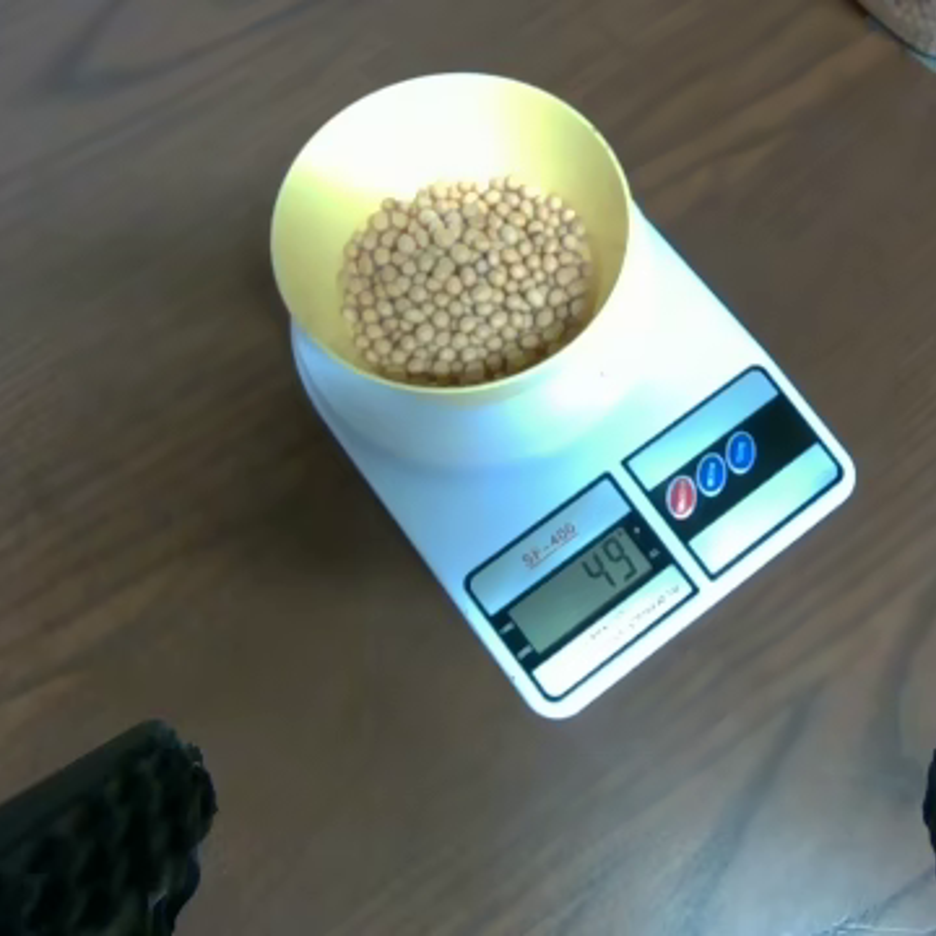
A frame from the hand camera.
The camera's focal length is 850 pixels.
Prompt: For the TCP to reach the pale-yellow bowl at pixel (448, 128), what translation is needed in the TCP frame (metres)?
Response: Travel 0.04 m to the left, 0.05 m up and 0.26 m forward.

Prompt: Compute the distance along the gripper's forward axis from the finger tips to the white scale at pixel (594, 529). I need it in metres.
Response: Something like 0.20 m.

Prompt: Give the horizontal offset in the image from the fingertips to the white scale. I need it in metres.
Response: Roughly 0.01 m to the right for the white scale.

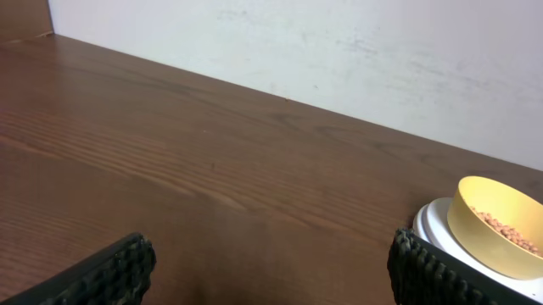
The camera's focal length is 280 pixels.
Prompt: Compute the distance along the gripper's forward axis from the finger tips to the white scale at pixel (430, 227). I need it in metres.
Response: Something like 0.17 m.

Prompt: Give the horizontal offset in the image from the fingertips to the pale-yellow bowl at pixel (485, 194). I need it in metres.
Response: Roughly 0.26 m to the right for the pale-yellow bowl.

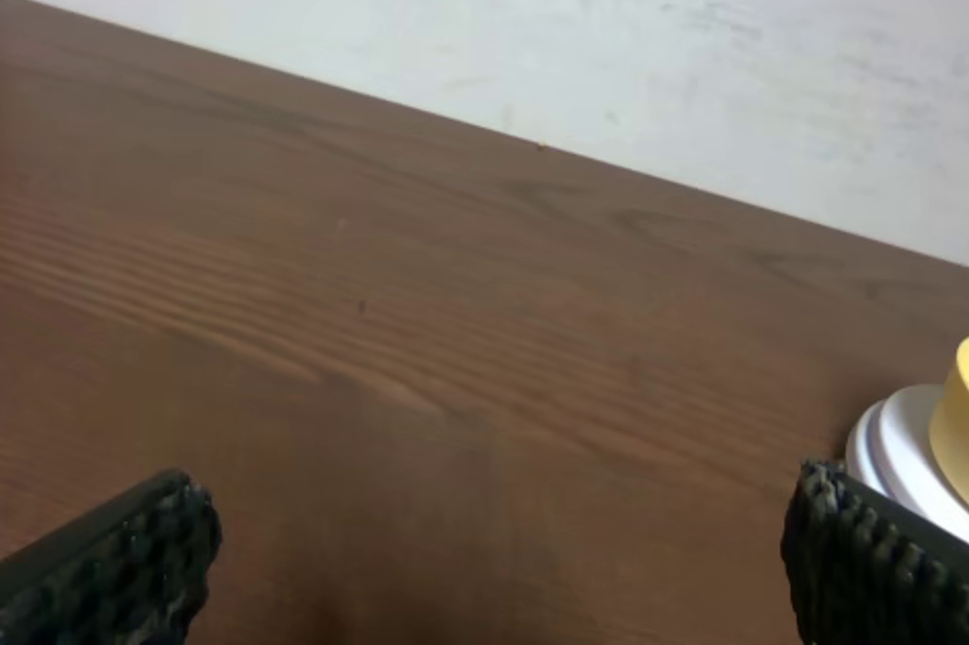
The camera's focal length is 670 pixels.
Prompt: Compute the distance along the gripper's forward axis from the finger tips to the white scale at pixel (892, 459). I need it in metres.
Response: Something like 0.17 m.

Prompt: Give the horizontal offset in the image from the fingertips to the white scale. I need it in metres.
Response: Roughly 0.18 m to the right for the white scale.

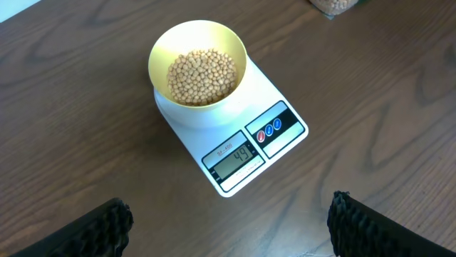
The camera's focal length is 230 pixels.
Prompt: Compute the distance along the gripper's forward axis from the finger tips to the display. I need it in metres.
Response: Something like 0.19 m.

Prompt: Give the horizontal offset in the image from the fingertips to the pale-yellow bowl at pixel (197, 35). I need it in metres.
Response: Roughly 0.04 m to the left for the pale-yellow bowl.

